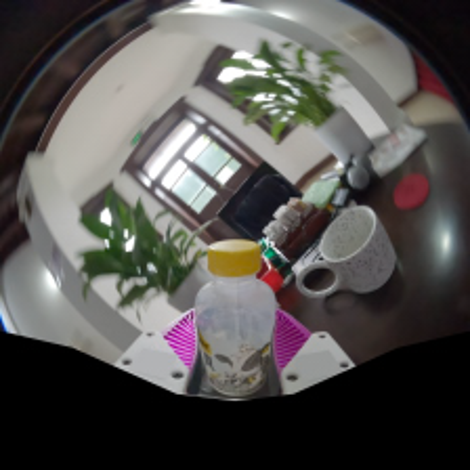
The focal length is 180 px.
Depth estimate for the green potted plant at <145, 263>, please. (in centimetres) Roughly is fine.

approx. 44 centimetres

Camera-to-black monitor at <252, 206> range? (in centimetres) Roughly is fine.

approx. 93 centimetres

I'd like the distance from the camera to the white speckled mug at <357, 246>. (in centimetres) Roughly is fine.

approx. 24 centimetres

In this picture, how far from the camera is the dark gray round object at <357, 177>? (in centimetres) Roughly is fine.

approx. 32 centimetres

